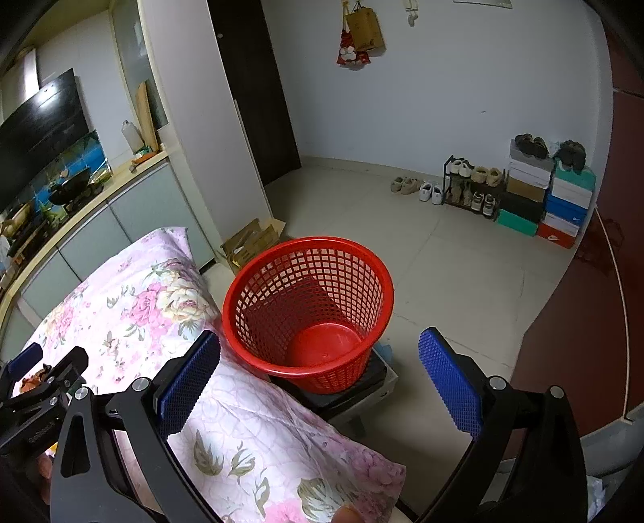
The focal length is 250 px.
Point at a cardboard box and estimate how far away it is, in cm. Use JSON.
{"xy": [256, 238], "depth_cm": 115.6}
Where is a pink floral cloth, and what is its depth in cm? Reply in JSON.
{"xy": [258, 454], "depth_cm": 14.9}
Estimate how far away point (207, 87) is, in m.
0.772
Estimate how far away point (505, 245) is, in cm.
113.6
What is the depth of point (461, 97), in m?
1.120
